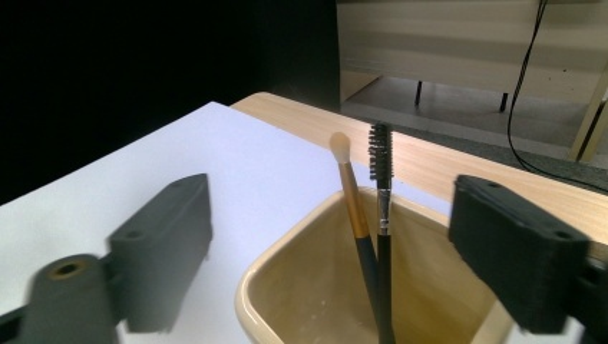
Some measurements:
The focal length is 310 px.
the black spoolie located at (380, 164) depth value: 135 millimeters
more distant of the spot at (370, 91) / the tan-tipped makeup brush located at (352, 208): the spot at (370, 91)
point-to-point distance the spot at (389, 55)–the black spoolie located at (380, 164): 1472 millimeters
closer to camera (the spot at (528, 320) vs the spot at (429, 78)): the spot at (528, 320)
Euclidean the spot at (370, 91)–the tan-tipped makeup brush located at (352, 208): 1971 millimeters
